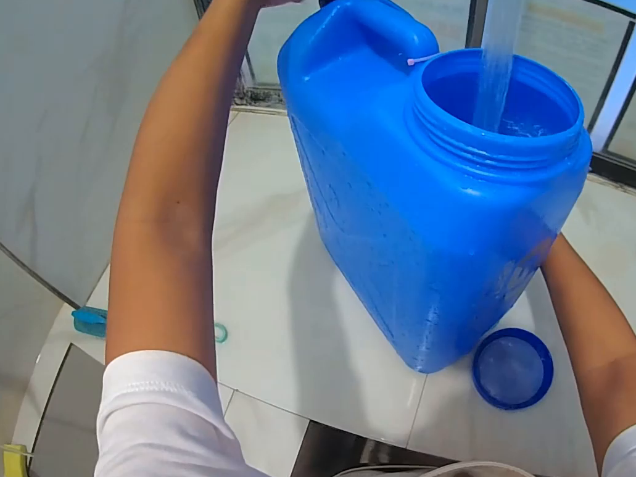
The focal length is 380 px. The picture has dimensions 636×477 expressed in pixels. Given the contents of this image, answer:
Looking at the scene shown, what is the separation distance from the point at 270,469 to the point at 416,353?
272 mm

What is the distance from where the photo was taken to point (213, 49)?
25.0cm

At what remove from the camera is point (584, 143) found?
0.675 ft

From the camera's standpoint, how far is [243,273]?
0.657m

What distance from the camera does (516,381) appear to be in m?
0.460

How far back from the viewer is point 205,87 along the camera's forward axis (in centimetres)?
24.9

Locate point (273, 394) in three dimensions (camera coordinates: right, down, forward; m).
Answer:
(-0.074, 0.228, 0.533)

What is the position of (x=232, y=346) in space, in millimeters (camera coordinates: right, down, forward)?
(-144, 170, 589)

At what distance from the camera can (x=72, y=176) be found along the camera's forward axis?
0.610m

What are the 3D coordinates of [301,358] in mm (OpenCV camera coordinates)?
(-30, 180, 561)

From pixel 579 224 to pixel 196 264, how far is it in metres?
0.671

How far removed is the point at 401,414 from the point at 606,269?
17.81 inches

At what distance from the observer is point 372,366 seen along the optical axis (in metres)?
0.541

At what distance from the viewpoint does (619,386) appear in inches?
8.67

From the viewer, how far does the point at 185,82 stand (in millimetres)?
242
